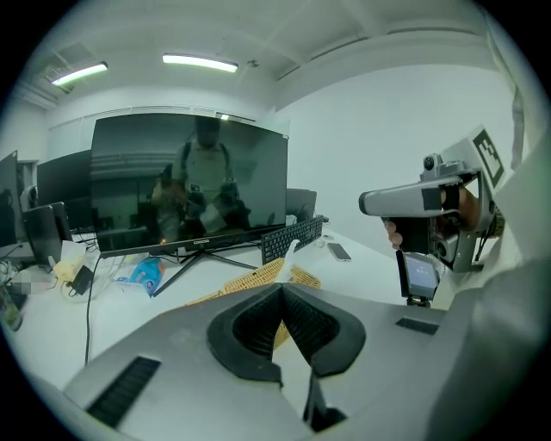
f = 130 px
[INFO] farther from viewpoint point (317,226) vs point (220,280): point (317,226)
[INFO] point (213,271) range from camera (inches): 14.7
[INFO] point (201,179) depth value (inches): 12.2
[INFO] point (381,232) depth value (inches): 41.6
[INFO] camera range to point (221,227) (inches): 14.5
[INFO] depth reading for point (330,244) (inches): 24.7
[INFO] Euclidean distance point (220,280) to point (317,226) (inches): 20.7
